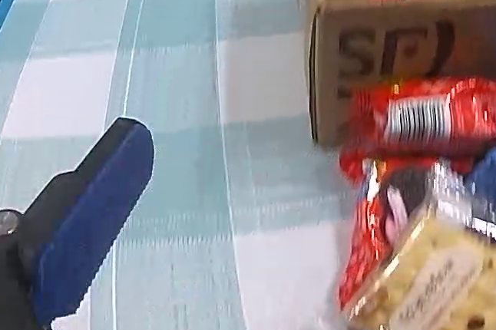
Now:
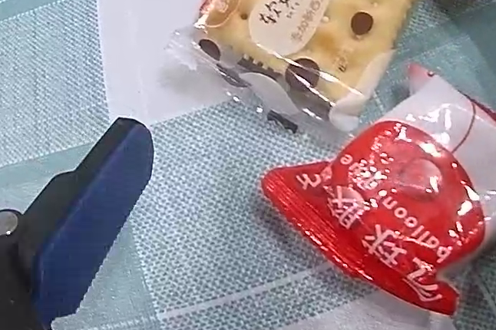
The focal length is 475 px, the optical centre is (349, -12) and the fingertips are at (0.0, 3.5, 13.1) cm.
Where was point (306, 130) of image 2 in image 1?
out of view
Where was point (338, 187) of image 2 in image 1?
out of view
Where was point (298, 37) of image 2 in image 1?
out of view
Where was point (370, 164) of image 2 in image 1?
out of view
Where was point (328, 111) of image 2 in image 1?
out of view
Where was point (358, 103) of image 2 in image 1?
out of view
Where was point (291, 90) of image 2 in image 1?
out of view
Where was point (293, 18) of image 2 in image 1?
[425, 319]
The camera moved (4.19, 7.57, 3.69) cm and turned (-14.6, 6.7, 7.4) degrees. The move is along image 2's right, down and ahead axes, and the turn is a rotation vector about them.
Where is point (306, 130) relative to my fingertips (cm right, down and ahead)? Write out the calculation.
Match in image 1: out of view, so can't triangulate
Depth by eye ≈ 14.6 cm
Right of the camera = (x − centre x) × depth / focal length = (306 − 349) × 14.6 / 475 = -1.3 cm
Down from the camera = (y − centre y) × depth / focal length = (130 − (-12)) × 14.6 / 475 = 4.4 cm
From the fingertips = (right, down, depth) − fingertips = (-1.3, 4.4, 14.6) − (0.0, 3.5, 13.1) = (-1.3, 0.9, 1.5) cm
Between the fingers? maybe
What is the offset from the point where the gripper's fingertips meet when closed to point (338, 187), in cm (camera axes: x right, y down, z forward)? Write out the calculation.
Match in image 1: out of view, so can't triangulate
Depth by eye ≈ 11.1 cm
Right of the camera ≈ -0.3 cm
Down from the camera ≈ 5.0 cm
From the fingertips = (right, down, depth) − fingertips = (-0.3, 5.0, 11.1) − (0.0, 3.5, 13.1) = (-0.3, 1.5, -2.0) cm
Between the fingers? yes
